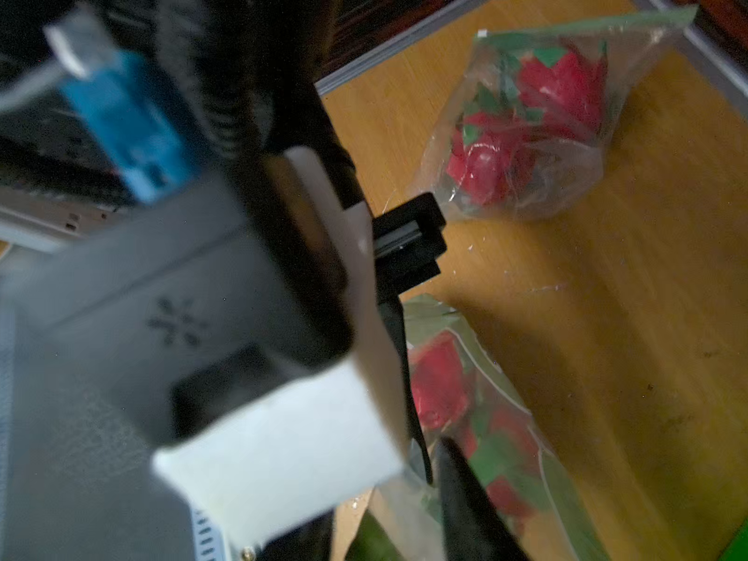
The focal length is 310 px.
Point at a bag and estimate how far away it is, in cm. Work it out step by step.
Position in the image: (530, 113)
Endpoints: (472, 54), (611, 135)
Span in the image = √((611 - 472)² + (135 - 54)²) = 161 px
Real span ≈ 18.7 cm
Depth = focal length × real span / span in the image = 310 × 18.7 / 161 = 36.0 cm
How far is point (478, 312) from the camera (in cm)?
39.5
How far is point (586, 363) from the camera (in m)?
0.35
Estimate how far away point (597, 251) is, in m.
0.38
